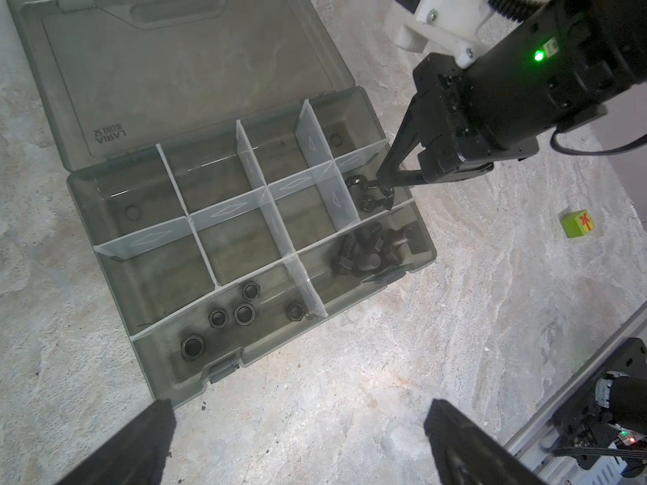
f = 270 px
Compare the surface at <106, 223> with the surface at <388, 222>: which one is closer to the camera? the surface at <106, 223>
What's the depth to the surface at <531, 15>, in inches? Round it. 7 inches
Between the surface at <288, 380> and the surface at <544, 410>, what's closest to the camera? the surface at <288, 380>
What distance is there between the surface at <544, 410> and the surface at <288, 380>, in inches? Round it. 14 inches
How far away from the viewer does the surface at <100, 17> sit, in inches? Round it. 11 inches
